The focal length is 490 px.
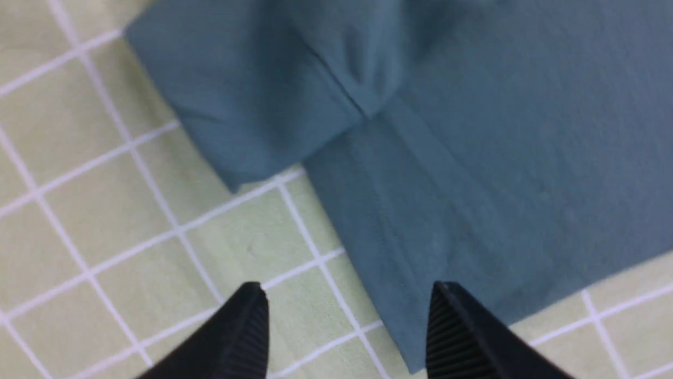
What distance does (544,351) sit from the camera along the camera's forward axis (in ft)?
0.706

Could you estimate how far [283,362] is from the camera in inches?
8.75

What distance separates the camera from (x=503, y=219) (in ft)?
0.661

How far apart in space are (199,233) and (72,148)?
60mm

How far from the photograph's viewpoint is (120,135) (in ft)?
0.644

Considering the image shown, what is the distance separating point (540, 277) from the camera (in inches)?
8.16

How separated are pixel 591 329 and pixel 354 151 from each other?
128mm

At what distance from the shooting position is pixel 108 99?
193 millimetres

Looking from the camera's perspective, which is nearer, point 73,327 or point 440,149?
point 440,149

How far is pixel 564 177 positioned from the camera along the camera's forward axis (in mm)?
196

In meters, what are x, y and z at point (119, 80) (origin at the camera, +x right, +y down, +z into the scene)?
(-0.083, -0.042, 0.191)

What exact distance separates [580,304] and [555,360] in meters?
0.028

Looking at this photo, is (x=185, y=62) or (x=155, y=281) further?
(x=155, y=281)

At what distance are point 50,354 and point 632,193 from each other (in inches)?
10.22

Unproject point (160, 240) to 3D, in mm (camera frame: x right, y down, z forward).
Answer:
(-74, 21, 208)

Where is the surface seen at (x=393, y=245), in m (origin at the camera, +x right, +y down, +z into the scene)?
(0.024, 0.023, 0.206)

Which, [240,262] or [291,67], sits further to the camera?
[240,262]

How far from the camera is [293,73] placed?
18.2 centimetres

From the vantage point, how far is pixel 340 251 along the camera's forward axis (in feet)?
0.681

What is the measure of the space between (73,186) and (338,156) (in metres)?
0.109

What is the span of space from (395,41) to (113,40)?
105 millimetres
